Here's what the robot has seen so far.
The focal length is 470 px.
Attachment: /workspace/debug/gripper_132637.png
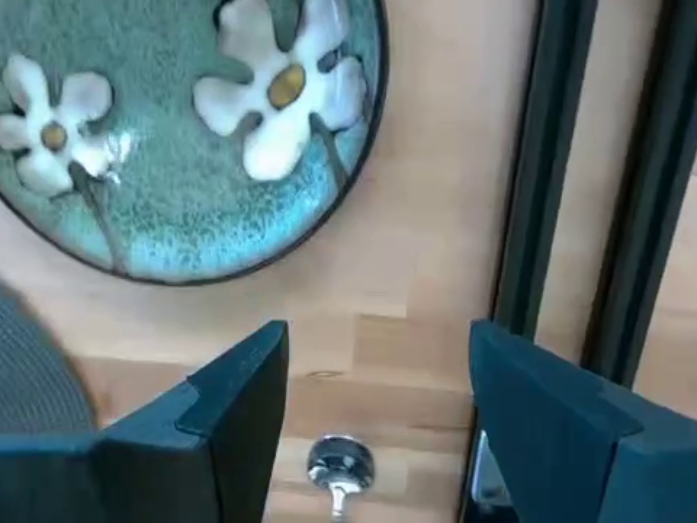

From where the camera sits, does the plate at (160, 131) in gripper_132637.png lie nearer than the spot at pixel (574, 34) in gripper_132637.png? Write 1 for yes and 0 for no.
0
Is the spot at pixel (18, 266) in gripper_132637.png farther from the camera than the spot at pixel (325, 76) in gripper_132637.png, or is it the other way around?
the spot at pixel (18, 266) in gripper_132637.png
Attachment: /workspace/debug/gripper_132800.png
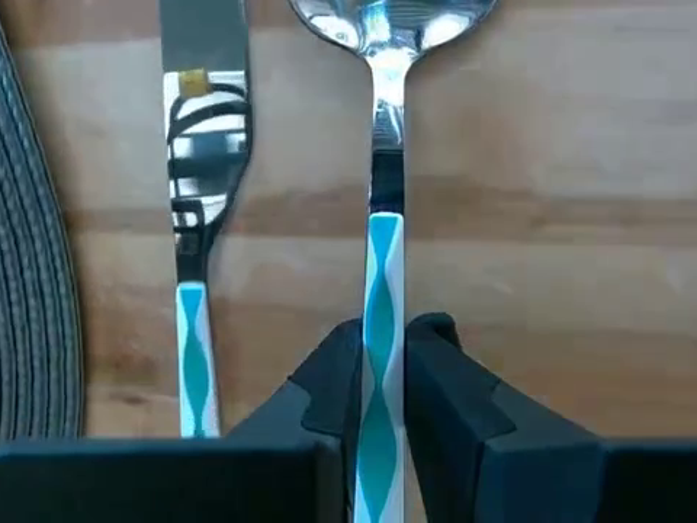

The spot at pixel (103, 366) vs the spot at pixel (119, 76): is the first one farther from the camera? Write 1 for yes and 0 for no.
1
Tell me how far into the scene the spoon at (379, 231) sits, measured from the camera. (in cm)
9.1 centimeters
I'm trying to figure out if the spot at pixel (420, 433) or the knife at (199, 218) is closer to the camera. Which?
the spot at pixel (420, 433)
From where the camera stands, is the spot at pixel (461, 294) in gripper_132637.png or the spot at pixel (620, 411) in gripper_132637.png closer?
the spot at pixel (620, 411) in gripper_132637.png
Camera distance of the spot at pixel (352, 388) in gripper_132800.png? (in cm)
7.2 centimeters
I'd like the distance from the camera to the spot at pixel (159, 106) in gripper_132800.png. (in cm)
10.3 centimeters
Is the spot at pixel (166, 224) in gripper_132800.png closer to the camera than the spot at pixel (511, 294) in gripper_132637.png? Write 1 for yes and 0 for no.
1
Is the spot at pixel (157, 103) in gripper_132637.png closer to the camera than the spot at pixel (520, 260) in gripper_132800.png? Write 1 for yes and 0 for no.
0
